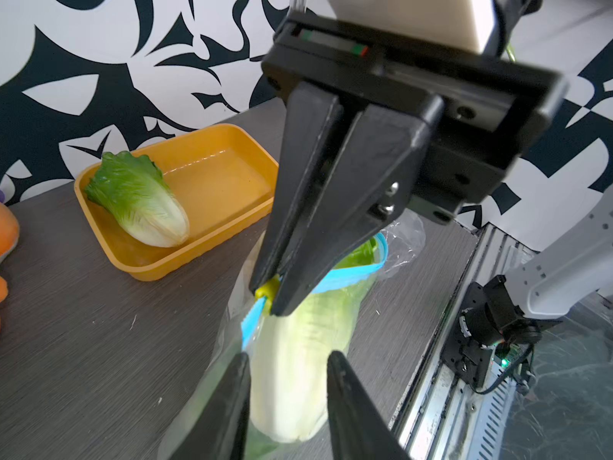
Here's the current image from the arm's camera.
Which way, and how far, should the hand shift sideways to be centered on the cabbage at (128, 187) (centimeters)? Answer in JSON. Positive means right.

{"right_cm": -25.3}

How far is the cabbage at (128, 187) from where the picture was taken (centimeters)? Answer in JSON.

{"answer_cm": 41.6}

